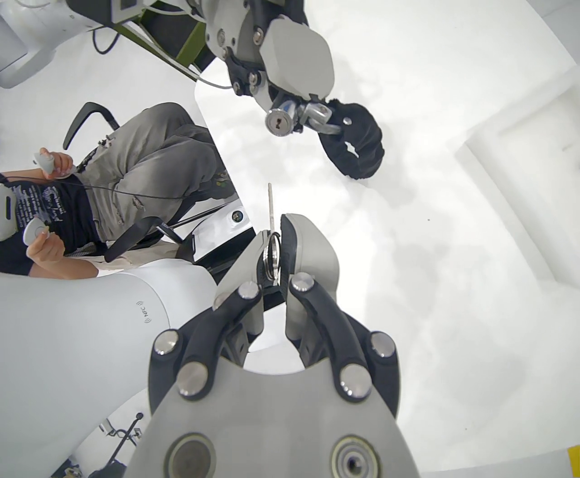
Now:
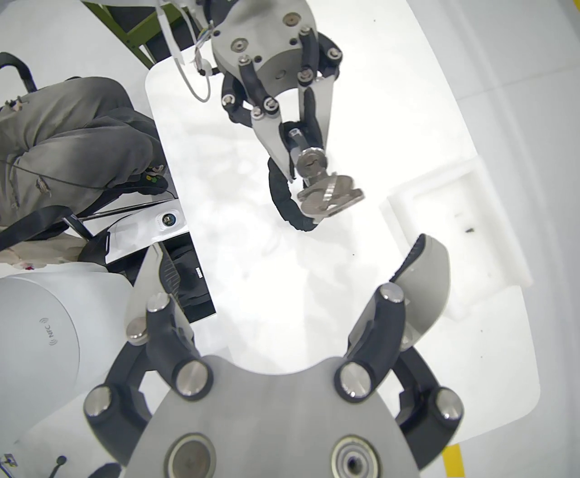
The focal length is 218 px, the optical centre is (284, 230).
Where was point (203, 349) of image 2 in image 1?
[283, 334]
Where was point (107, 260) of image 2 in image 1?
[195, 258]
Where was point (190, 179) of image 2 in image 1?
[243, 171]
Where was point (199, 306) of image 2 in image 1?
[273, 294]
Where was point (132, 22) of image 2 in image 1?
[178, 47]
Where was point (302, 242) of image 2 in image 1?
[362, 214]
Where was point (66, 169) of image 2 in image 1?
[151, 186]
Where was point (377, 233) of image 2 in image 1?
[456, 189]
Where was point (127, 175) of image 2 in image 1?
[198, 183]
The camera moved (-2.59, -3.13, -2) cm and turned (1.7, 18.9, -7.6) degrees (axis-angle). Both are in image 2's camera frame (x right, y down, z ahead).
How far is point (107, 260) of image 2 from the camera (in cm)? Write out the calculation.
In image 1: (195, 258)
Lens distortion: too large to triangulate
Depth by eye ≈ 77.0 cm
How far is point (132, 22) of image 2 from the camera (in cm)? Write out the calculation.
In image 1: (178, 47)
Lens distortion: too large to triangulate
Depth by eye ≈ 63.8 cm
